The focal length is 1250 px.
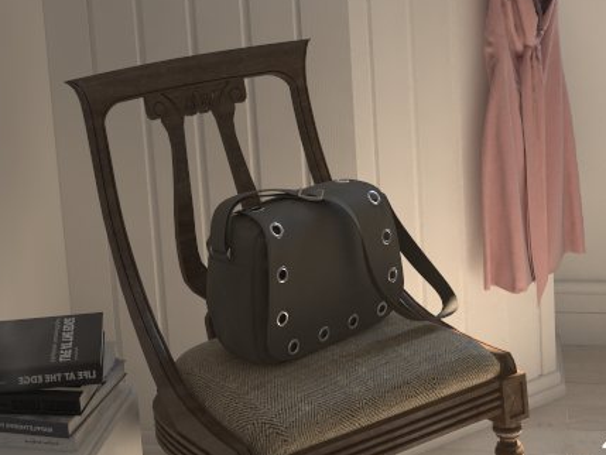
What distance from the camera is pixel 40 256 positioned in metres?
2.43

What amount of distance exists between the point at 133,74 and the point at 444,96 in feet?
2.42

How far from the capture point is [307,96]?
7.21ft

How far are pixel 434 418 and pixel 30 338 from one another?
600 millimetres

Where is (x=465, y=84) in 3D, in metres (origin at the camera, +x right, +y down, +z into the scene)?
(0.33, -0.29, 2.53)

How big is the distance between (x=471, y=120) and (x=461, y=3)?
0.24m

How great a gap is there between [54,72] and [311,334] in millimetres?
881

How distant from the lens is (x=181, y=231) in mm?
2072

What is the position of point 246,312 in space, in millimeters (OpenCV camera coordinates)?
(-83, 122, 1840)

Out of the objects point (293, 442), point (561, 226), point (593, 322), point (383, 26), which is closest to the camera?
point (293, 442)

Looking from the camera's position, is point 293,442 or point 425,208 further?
point 425,208

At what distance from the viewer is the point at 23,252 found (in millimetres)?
2341

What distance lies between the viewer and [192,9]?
2372 mm

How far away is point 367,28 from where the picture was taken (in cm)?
237

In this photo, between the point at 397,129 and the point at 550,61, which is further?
the point at 550,61

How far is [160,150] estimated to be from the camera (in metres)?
2.47

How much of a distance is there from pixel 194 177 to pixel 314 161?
363 mm

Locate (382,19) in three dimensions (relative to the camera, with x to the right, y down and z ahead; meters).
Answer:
(0.15, -0.40, 2.37)

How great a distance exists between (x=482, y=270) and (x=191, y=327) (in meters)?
0.61

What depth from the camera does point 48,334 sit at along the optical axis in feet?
6.09

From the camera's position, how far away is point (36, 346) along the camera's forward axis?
1.81m

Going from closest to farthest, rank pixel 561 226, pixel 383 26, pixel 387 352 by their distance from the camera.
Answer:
1. pixel 387 352
2. pixel 383 26
3. pixel 561 226
